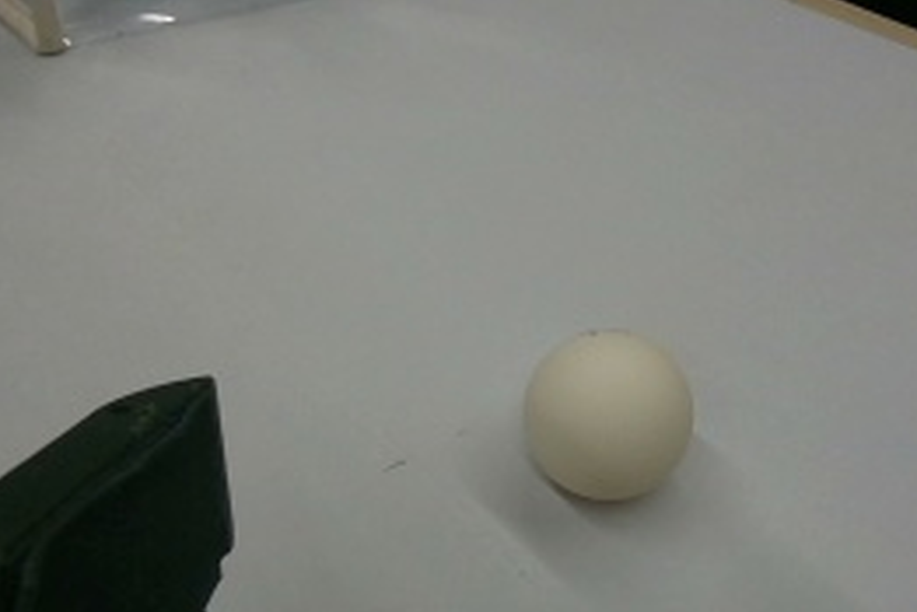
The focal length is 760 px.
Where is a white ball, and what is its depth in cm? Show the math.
Location: (607, 410)
Edges: (526, 416), (691, 416)
Apparent size = 691 - 526 = 165 px
Actual size ≈ 3.7 cm
Depth = focal length * actual size / apparent size = 760 * 3.7 / 165 = 17.0 cm
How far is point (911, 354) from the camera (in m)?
0.231
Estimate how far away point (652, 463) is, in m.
0.167
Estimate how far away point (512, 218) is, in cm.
26.2
